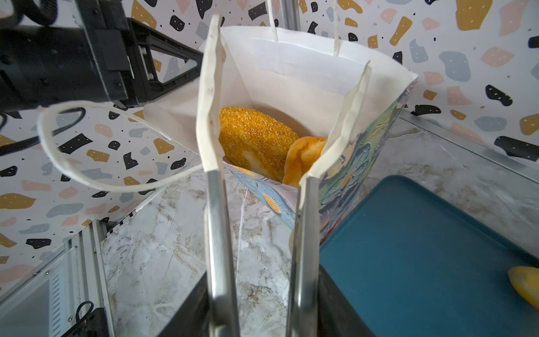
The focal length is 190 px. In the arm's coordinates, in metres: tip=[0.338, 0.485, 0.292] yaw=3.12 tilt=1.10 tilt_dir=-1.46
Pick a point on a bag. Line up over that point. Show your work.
Bag: at (291, 73)
Going straight down, the gripper lands at: (263, 274)
Gap right in the image: about 0.029 m
Gap up in the image: about 0.199 m
Image right, in the arm's axes = (cos(yaw), sin(yaw)) = (cos(3.12), sin(3.12)) = (-1.000, 0.022)
Image up, in the arm's axes = (-sin(yaw), cos(yaw)) = (-0.022, -1.000)
Move = gap right * image right + gap up * image up = 0.029 * (-1.000, 0.022) + 0.199 * (-0.022, -1.000) = (-0.033, -0.198) m
Target = tip + move = (0.338, 0.485) + (-0.033, -0.198) = (0.305, 0.287) m
Distance to move = sqrt((-0.033)^2 + (-0.198)^2) = 0.201 m
Lined up to begin with (within 0.02 m)? 0.201 >= 0.02, so no
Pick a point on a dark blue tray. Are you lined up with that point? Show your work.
Dark blue tray: at (422, 248)
Going straight down, the gripper lands at: (263, 274)
Gap right in the image: about 0.188 m
Gap up in the image: about 0.057 m
Image right, in the arm's axes = (cos(yaw), sin(yaw)) = (cos(3.12), sin(3.12)) = (-1.000, 0.022)
Image up, in the arm's axes = (-sin(yaw), cos(yaw)) = (-0.022, -1.000)
Move = gap right * image right + gap up * image up = 0.188 * (-1.000, 0.022) + 0.057 * (-0.022, -1.000) = (-0.189, -0.053) m
Target = tip + move = (0.338, 0.485) + (-0.189, -0.053) = (0.149, 0.432) m
Distance to move = sqrt((-0.189)^2 + (-0.053)^2) = 0.196 m
Lined up (within 0.02 m)? 0.196 >= 0.02, so no
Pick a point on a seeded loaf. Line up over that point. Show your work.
Seeded loaf: at (253, 139)
Going straight down, the gripper lands at: (263, 274)
Gap right in the image: about -0.030 m
Gap up in the image: about 0.152 m
Image right, in the arm's axes = (cos(yaw), sin(yaw)) = (cos(3.12), sin(3.12)) = (-1.000, 0.022)
Image up, in the arm's axes = (-sin(yaw), cos(yaw)) = (-0.022, -1.000)
Move = gap right * image right + gap up * image up = -0.030 * (-1.000, 0.022) + 0.152 * (-0.022, -1.000) = (0.027, -0.153) m
Target = tip + move = (0.338, 0.485) + (0.027, -0.153) = (0.365, 0.332) m
Distance to move = sqrt(0.027^2 + (-0.153)^2) = 0.155 m
Lined up to begin with (within 0.02 m)? 0.155 >= 0.02, so no
